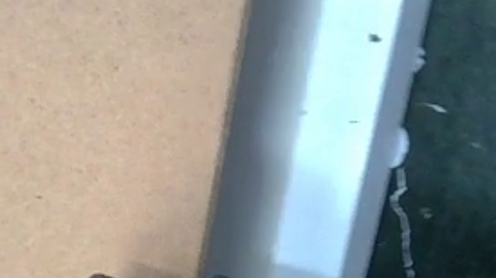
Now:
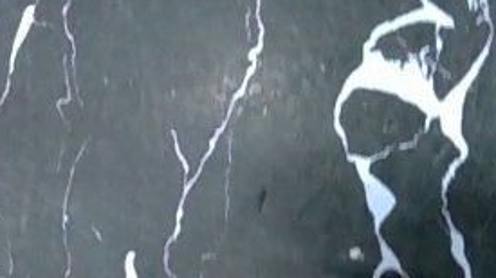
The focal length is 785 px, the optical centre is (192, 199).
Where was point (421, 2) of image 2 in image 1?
out of view
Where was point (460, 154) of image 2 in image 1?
out of view
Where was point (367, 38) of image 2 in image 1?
out of view
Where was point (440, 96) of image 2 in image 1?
out of view
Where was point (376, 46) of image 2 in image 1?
out of view
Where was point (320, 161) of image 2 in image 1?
out of view
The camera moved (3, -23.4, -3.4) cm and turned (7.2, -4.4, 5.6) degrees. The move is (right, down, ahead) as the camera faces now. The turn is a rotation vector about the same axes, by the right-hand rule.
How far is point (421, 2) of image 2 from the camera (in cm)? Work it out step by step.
Same point in image 1: out of view, so can't triangulate
Depth ≈ 13.5 cm
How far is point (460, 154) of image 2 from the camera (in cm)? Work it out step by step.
Same point in image 1: out of view, so can't triangulate
Depth ≈ 13.3 cm
